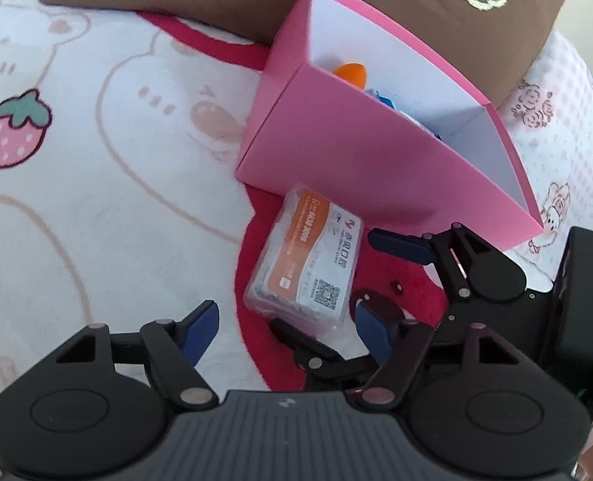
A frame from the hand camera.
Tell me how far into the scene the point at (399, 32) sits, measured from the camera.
About 273 millimetres.
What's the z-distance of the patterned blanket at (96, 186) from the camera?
About 162 millimetres.
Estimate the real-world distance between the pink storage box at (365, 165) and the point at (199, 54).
About 205 millimetres.
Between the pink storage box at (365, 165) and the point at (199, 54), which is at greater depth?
The point at (199, 54).
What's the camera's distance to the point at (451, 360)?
About 82 millimetres.
